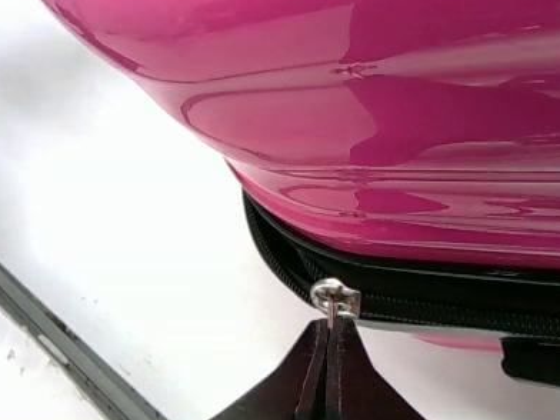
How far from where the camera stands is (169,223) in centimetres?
39.3

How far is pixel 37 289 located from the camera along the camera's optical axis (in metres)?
0.44

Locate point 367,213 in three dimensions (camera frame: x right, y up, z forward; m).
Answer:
(0.023, -0.001, 0.145)

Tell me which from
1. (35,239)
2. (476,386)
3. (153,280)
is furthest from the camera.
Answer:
(35,239)

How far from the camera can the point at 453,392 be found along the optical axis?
0.832 ft

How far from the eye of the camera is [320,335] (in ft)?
0.41

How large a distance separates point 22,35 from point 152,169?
0.27 meters

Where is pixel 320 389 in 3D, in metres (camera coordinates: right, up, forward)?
(0.007, -0.030, 0.093)

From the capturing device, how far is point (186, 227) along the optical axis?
0.38m

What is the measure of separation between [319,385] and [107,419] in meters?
0.31

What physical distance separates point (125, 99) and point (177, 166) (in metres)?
0.10

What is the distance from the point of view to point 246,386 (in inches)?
12.43

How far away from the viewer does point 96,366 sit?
1.252 ft

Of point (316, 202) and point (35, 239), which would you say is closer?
point (316, 202)

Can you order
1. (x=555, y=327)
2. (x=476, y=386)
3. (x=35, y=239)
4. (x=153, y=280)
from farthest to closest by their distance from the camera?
(x=35, y=239), (x=153, y=280), (x=476, y=386), (x=555, y=327)

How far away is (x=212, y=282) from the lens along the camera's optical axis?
35.6 cm

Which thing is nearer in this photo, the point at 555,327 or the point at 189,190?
the point at 555,327

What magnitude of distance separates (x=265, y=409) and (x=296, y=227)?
0.09 metres

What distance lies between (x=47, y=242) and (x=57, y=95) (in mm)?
140

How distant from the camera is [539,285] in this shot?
0.15 m

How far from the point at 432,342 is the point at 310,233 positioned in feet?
0.43

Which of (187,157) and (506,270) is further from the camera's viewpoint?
(187,157)

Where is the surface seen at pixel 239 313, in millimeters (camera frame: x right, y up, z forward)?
(-23, -61, 336)
